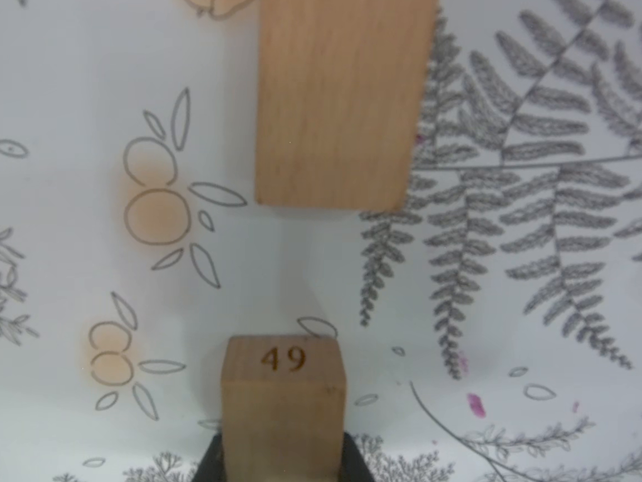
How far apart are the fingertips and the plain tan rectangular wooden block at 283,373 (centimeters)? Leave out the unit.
3.3
